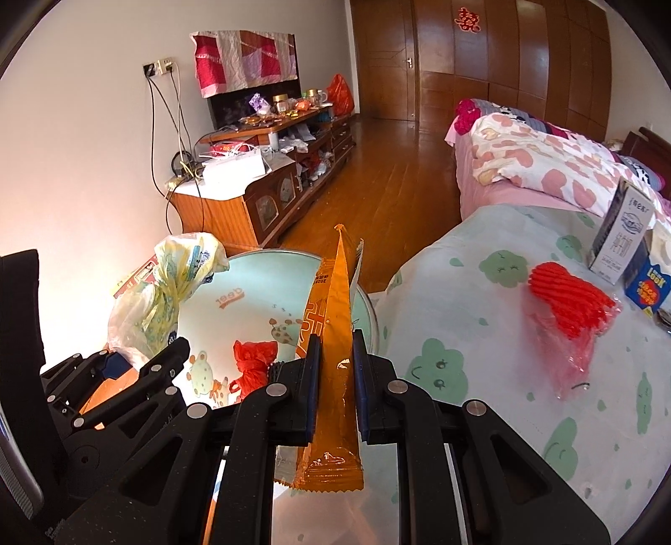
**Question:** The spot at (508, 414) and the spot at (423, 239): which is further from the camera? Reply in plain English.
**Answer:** The spot at (423, 239), I'd say.

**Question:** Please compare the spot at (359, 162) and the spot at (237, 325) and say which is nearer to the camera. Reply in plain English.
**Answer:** It looks like the spot at (237, 325) is nearer.

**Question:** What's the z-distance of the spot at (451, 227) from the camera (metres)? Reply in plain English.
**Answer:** Around 1.30 m.

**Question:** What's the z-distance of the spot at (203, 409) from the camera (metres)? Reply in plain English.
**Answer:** Close to 0.06 m.

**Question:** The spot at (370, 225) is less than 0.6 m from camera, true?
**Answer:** no

